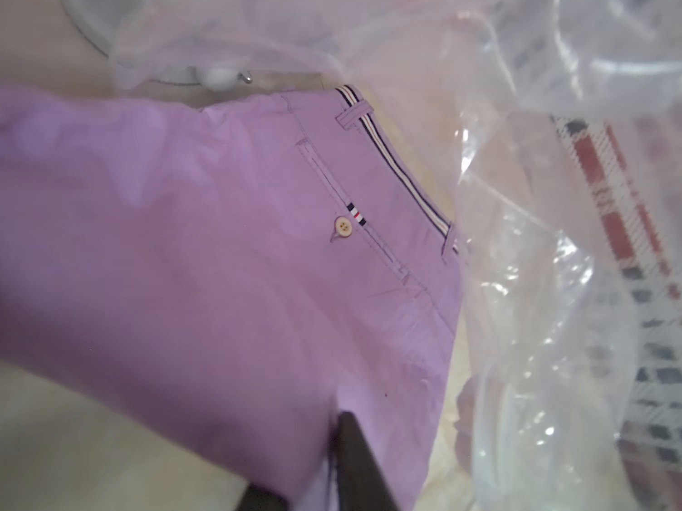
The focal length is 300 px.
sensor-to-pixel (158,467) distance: 16 cm
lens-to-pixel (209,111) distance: 19 cm
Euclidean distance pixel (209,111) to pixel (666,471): 74 cm
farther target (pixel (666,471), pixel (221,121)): Pixel (666,471)
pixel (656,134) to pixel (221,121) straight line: 60 cm
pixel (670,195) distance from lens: 47 cm
